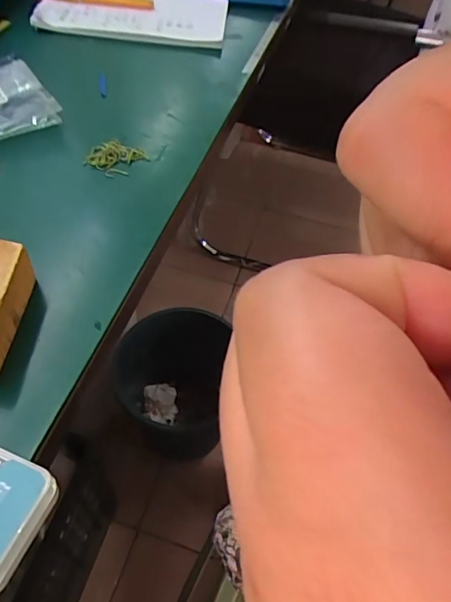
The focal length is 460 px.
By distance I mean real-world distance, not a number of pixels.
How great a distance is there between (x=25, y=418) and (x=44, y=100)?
0.930 feet

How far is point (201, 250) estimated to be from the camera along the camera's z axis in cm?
117.6

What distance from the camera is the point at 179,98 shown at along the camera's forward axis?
449mm

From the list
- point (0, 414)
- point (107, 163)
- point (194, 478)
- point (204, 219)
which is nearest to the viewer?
point (0, 414)

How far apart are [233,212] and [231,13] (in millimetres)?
722

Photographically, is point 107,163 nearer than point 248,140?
Yes

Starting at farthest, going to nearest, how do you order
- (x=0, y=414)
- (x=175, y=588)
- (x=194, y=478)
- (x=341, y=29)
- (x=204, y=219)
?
(x=204, y=219), (x=194, y=478), (x=175, y=588), (x=341, y=29), (x=0, y=414)

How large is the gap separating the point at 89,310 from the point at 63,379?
5.1 centimetres

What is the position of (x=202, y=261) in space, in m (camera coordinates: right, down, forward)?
(-0.058, -0.099, 1.169)

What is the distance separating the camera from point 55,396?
0.271 metres

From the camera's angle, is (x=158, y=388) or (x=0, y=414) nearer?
(x=0, y=414)

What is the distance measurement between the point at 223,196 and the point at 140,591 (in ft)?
3.060

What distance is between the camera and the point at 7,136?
40.1 centimetres

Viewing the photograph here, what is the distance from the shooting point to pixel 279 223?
128.2cm

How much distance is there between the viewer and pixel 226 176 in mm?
1284

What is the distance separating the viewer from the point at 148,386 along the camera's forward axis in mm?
911

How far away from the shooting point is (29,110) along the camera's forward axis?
0.402m

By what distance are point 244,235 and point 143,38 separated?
0.802 meters

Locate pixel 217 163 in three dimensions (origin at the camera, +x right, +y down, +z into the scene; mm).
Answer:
(-22, -382, 1290)

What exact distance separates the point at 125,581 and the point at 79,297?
68.0cm

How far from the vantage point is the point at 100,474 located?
2.283 feet

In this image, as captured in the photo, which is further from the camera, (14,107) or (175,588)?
(175,588)

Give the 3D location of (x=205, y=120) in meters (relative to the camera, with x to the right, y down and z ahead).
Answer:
(-0.019, -0.171, 0.441)
